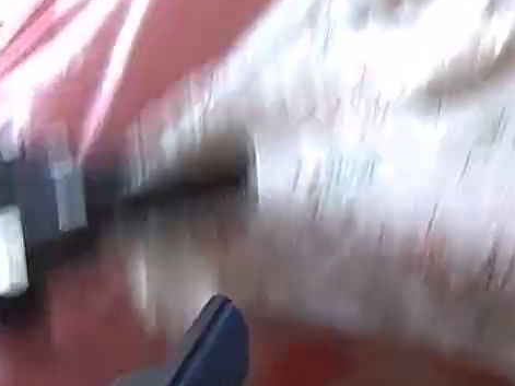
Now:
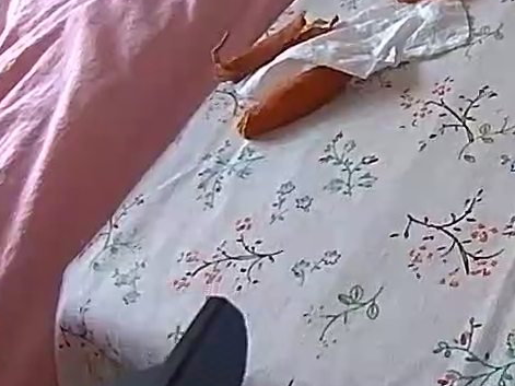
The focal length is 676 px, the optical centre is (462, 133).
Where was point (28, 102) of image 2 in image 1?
out of view
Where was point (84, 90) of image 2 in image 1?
out of view
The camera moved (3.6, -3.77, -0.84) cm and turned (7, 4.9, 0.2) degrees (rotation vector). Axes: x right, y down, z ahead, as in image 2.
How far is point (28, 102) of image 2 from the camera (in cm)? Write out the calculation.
Same point in image 1: out of view, so can't triangulate
Depth by eye ≈ 41.7 cm
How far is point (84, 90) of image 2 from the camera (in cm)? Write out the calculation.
Same point in image 1: out of view, so can't triangulate
Depth by eye ≈ 41.2 cm
